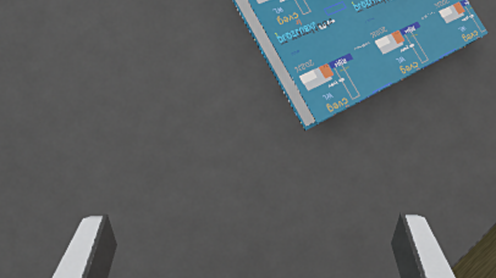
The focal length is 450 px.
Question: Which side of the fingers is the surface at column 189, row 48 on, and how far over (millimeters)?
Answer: Left 37 millimeters

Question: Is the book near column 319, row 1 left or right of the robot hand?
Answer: Right

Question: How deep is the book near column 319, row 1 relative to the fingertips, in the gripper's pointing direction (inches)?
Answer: 7.2 inches

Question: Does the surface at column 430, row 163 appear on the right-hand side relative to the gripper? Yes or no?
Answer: Yes

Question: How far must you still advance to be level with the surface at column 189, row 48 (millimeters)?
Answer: 156 millimeters

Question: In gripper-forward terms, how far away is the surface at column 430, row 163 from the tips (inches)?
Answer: 5.1 inches

